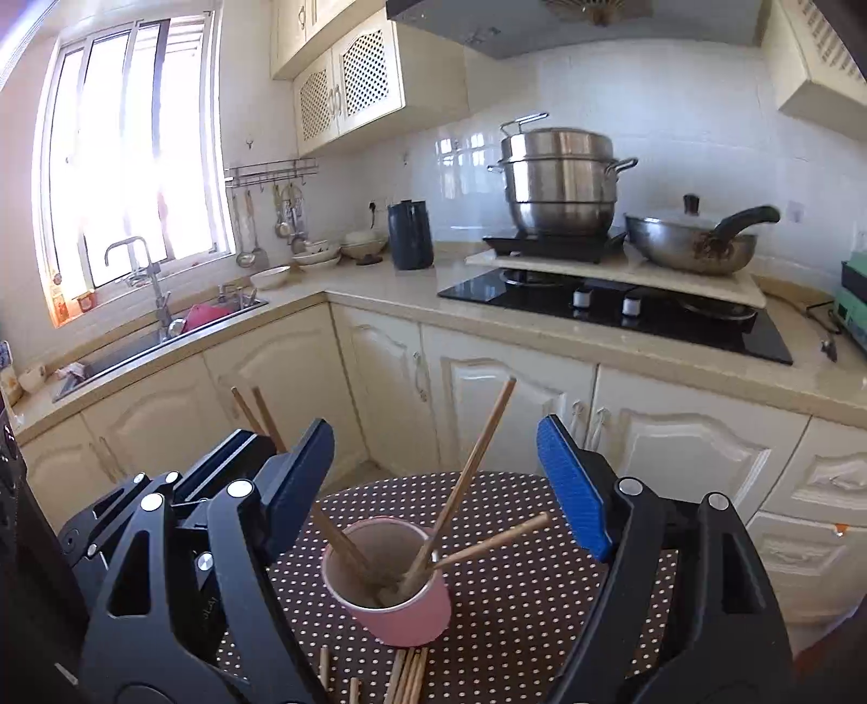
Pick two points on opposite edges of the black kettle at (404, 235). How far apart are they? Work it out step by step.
Physical span ≈ 13.7 cm
Edge pixels: (389, 238), (430, 232)
Apparent span = √((430 - 389)² + (238 - 232)²) = 41 px
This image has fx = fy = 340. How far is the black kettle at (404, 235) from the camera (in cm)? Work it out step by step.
Depth = focal length × physical span / apparent span = 340 × 13.7 / 41 = 113.6 cm
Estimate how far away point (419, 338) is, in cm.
78.6
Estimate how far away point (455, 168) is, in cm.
121.0
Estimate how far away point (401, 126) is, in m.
1.108
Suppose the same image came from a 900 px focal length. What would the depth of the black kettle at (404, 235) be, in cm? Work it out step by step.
Depth = focal length × physical span / apparent span = 900 × 13.7 / 41 = 300.7 cm
